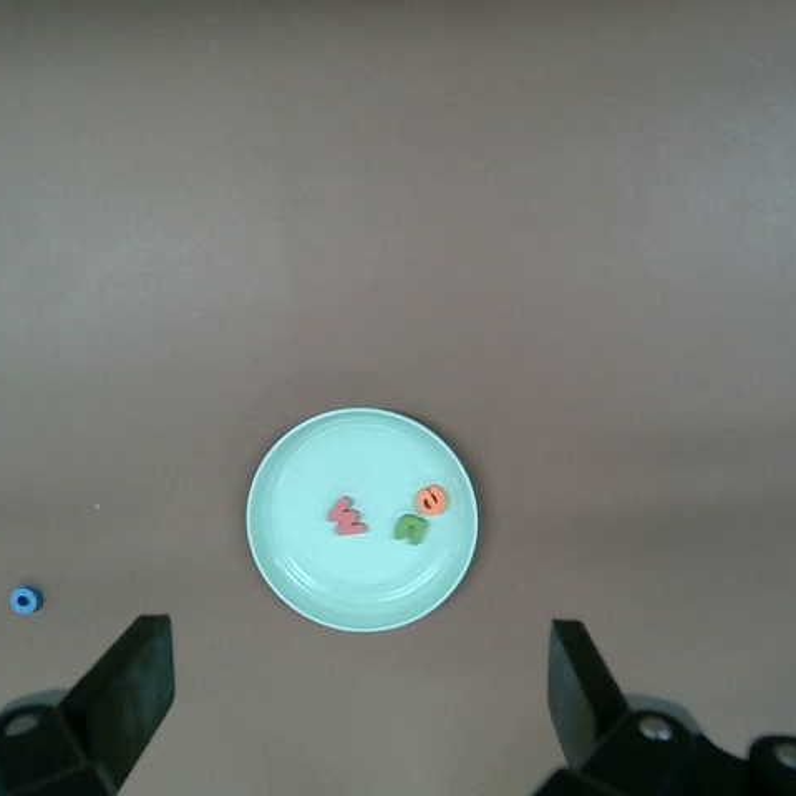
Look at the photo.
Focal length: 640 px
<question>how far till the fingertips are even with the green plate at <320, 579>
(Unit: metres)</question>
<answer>Approx. 0.398 m.</answer>
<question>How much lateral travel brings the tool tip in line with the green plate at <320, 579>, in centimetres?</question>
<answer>6.4 cm to the left to line up with the green plate at <320, 579>.</answer>
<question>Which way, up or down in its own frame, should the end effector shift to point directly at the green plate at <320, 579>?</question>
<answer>To aim directly at the green plate at <320, 579>, the end effector must shift, in its own frame, down.</answer>
